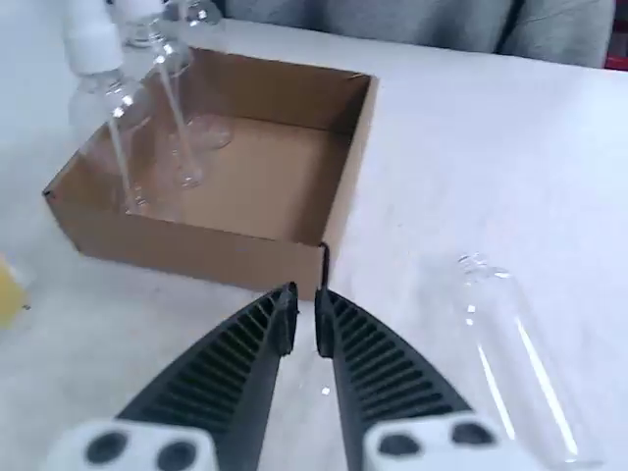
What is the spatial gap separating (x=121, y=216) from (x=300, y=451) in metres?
0.14

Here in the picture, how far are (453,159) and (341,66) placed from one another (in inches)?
5.93

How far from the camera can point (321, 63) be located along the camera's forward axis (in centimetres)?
41.7

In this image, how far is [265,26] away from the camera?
0.46 meters

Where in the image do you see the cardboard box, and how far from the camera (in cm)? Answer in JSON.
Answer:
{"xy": [246, 187], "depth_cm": 30.1}

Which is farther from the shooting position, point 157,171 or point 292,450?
point 157,171

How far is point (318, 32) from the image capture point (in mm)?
452

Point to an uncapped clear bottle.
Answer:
(515, 339)

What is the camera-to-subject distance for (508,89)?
40.2 cm

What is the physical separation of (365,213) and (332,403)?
0.13m

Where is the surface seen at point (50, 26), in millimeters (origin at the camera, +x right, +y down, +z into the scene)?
(-271, -210, 441)

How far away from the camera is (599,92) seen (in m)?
0.41

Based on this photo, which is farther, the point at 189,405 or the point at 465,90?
the point at 465,90

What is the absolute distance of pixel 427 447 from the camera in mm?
72

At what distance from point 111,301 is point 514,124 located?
0.33 metres

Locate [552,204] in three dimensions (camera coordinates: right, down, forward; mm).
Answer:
(162, -22, 311)

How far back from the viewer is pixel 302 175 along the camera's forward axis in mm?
310

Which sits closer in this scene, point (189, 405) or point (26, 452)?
point (189, 405)

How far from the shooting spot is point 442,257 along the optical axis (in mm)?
276
